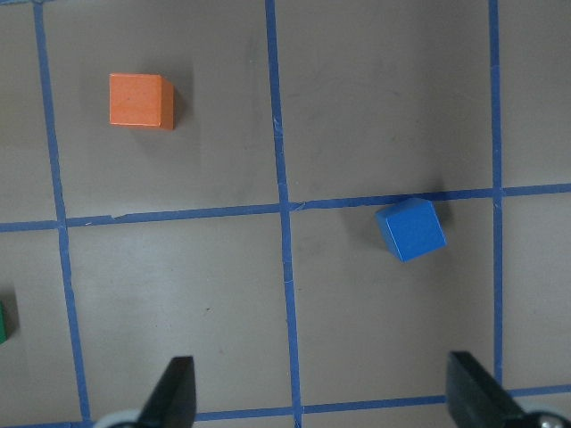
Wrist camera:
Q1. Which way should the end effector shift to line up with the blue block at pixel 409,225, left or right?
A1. right

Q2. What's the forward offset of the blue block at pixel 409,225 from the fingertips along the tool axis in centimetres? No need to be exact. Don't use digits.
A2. twenty-five centimetres

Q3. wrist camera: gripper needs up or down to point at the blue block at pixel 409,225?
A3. up

